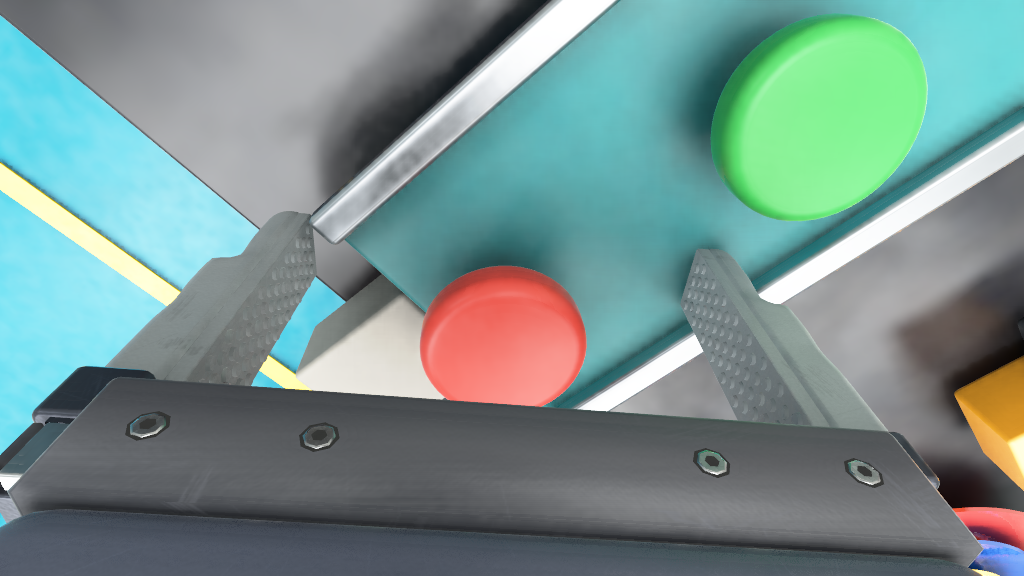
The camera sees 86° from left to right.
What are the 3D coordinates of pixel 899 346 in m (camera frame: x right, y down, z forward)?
(0.161, 0.024, 0.231)

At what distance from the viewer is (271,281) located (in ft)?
0.42

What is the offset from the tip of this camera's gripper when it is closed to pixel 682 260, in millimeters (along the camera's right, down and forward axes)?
(53, 0, 0)

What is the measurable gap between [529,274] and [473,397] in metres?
0.04

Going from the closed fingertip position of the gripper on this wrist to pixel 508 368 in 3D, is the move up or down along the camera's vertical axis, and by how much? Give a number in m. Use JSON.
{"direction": "down", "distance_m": 0.029}

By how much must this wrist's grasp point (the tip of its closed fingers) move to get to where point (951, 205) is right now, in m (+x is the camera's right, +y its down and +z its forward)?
(0.159, -0.022, 0.034)

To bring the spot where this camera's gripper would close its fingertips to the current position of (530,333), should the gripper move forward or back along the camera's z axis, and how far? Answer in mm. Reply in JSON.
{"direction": "back", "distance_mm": 25}

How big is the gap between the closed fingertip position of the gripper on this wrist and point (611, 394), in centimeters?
5.7

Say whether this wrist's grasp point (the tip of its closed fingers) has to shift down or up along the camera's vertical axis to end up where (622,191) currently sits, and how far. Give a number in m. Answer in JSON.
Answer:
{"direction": "up", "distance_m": 0.018}

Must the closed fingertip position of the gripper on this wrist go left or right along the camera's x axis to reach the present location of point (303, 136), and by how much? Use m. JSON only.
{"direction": "left", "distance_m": 0.062}

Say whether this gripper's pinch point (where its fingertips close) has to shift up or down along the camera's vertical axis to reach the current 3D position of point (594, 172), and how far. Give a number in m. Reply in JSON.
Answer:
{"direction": "up", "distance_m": 0.023}

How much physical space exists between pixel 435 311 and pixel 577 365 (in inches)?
1.58

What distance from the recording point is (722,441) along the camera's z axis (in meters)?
0.08

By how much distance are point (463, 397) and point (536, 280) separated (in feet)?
0.13

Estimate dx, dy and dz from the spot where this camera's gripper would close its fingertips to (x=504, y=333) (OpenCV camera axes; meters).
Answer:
(0.000, 0.019, -0.025)

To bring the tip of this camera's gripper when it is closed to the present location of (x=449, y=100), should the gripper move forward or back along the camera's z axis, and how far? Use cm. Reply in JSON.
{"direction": "back", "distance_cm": 3.4}

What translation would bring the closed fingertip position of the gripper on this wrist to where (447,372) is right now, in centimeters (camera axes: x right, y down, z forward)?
(-1.5, 3.0, -2.0)

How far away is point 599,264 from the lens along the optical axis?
0.16 metres

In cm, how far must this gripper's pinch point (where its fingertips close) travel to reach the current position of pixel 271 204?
8.1

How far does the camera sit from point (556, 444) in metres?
0.07
